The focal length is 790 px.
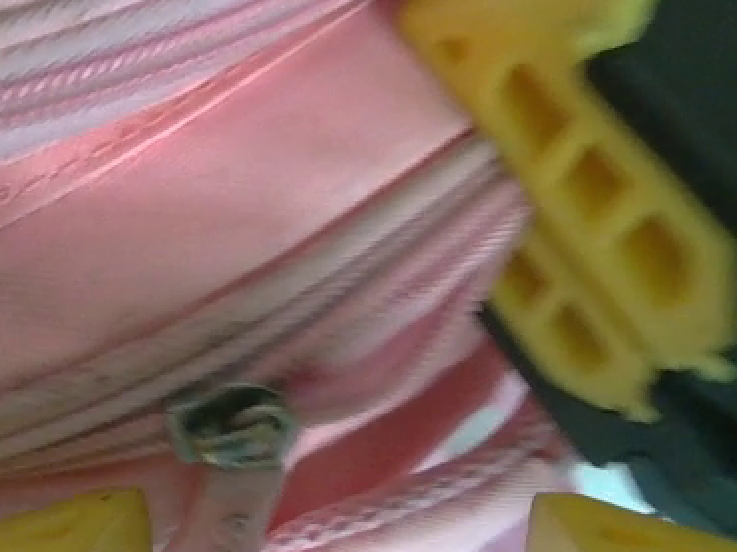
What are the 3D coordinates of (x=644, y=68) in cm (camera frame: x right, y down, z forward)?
(3.1, -2.3, 8.9)

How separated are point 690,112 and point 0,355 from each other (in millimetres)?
86

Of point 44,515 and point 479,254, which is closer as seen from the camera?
point 44,515

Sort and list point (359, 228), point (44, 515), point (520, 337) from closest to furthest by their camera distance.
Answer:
point (44, 515) → point (359, 228) → point (520, 337)

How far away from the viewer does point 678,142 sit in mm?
87

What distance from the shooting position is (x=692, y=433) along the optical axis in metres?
0.104

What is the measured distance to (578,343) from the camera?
4.51 inches

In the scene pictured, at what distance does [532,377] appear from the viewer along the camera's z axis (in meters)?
0.125

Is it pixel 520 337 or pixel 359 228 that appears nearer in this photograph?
pixel 359 228

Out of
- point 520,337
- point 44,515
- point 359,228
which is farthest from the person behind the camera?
point 520,337

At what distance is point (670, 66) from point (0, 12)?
7.5cm

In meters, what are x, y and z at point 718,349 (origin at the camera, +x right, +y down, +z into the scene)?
(0.040, 0.008, 0.093)

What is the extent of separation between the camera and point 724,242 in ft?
0.287

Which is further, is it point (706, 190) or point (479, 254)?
point (479, 254)

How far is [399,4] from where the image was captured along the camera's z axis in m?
0.117

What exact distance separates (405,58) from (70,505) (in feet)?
0.238

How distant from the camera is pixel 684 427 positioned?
10.4 cm

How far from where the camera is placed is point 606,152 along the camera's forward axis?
9.5 cm

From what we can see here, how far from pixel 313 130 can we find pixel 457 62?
2.2 cm

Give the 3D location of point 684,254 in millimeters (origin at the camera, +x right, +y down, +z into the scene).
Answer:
(36, -3, 93)

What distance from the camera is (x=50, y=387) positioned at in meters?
0.097

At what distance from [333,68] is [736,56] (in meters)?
0.050
